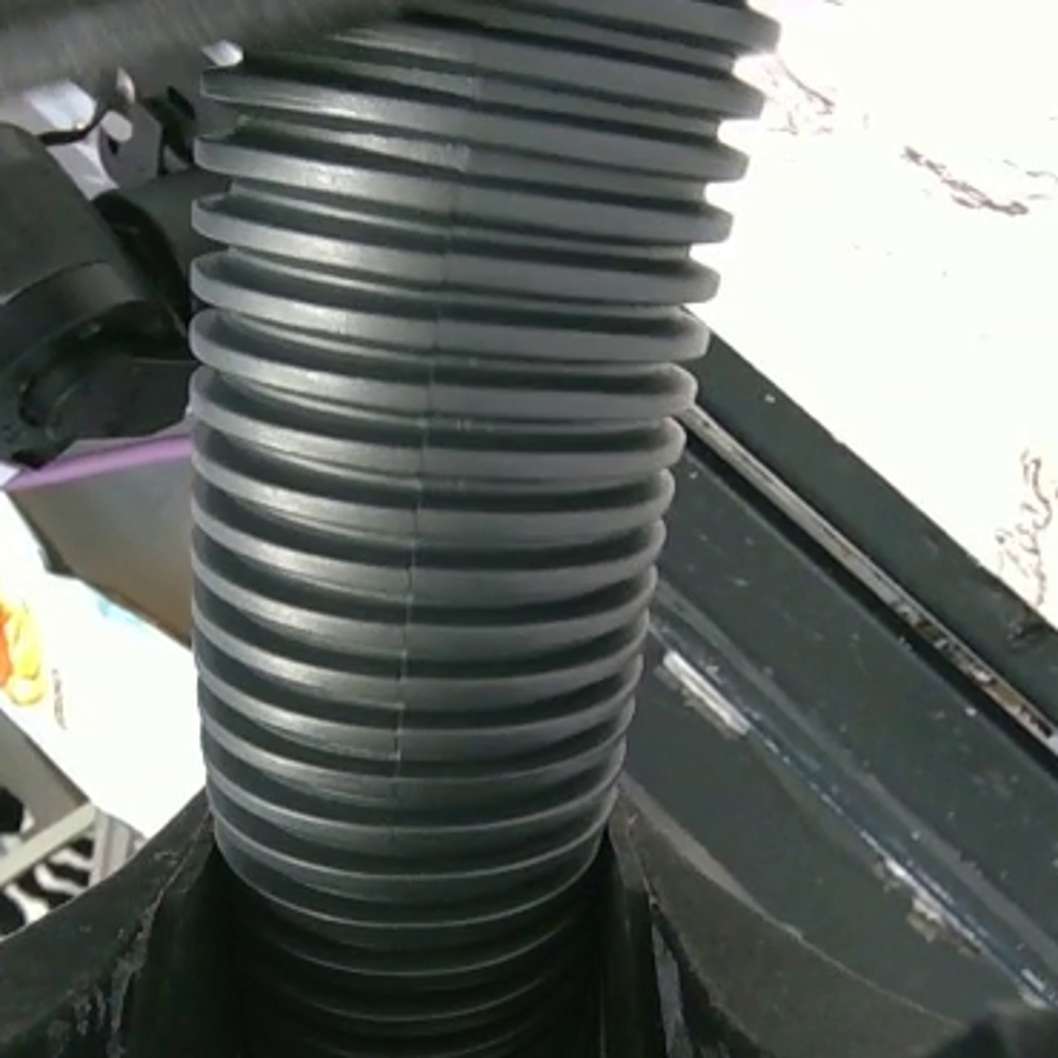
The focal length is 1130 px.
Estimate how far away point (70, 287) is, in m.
0.293
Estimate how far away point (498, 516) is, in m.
0.090
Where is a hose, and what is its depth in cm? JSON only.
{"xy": [424, 533], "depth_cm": 8.9}
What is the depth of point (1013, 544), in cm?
27.6
